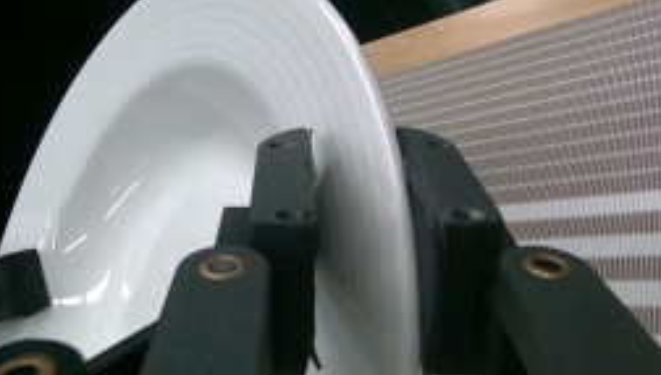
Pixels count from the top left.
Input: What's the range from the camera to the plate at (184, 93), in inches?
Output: 6.8 in
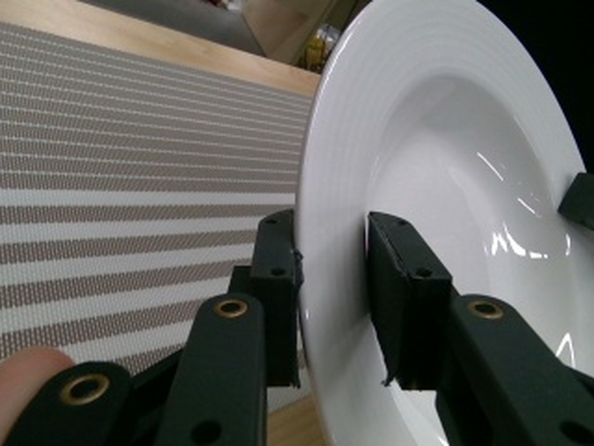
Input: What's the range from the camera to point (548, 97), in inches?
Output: 7.7 in
